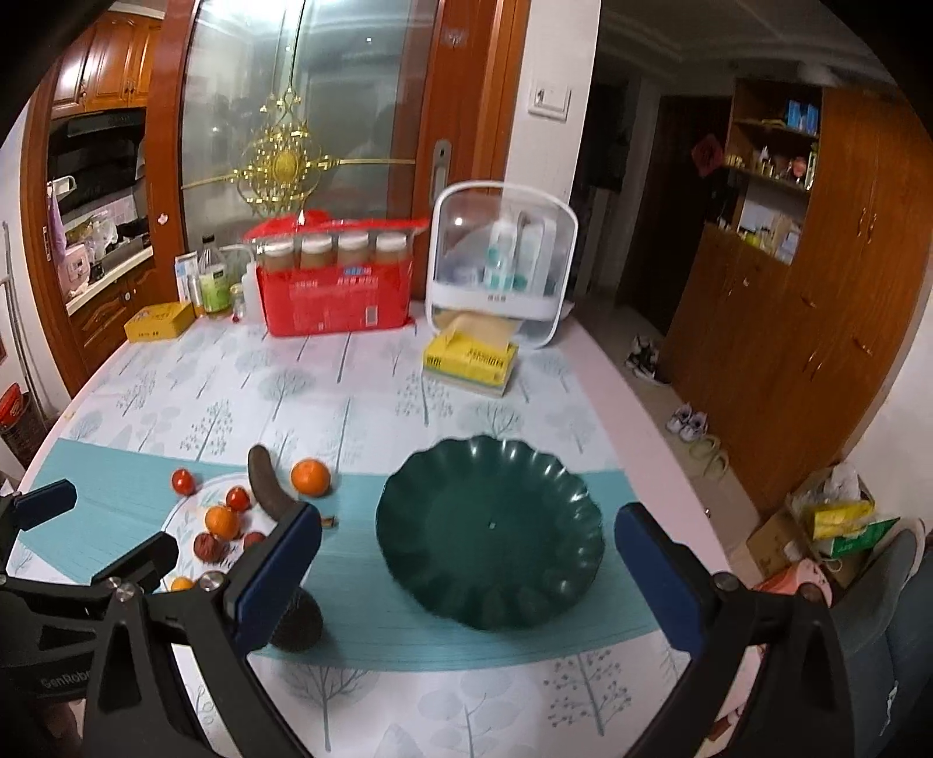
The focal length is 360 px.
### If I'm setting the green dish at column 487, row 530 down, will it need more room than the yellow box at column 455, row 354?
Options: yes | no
yes

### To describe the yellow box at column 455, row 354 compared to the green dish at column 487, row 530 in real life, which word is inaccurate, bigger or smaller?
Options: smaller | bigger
bigger

